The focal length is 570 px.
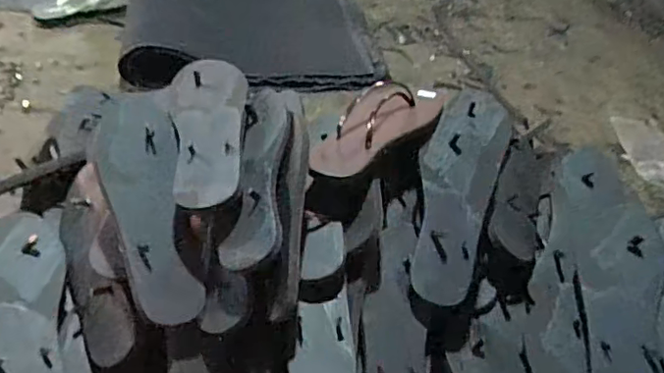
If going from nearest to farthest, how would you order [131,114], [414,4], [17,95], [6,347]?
[6,347] → [131,114] → [17,95] → [414,4]

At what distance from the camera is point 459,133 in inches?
29.99

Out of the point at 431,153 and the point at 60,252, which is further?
the point at 431,153

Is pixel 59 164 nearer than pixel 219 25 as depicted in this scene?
Yes

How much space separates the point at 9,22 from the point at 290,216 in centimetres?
104.6

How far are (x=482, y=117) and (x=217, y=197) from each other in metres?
0.432

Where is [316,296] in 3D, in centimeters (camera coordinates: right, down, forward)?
(-1.7, 12.3, 63.7)

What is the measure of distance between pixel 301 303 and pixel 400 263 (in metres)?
0.133

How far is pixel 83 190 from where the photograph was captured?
70.1cm

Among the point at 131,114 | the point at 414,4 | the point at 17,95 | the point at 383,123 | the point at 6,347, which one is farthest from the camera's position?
the point at 414,4

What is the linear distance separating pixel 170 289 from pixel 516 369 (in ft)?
1.386

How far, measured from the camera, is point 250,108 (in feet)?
2.257

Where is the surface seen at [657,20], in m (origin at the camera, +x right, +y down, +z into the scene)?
(1.035, -0.529, 1.825)

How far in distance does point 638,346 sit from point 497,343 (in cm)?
15.8

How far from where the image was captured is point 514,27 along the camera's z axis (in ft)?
4.920

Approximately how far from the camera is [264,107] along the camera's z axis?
0.691 meters

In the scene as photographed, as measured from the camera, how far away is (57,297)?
0.646m

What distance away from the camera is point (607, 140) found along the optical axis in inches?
46.30

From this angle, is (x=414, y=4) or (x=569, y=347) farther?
(x=414, y=4)

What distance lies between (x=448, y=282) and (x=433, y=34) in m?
0.937

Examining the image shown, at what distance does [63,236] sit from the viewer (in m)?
0.688

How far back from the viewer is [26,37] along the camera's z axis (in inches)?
49.51

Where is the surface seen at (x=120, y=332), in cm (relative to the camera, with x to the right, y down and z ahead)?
(-23.1, 15.9, 62.7)
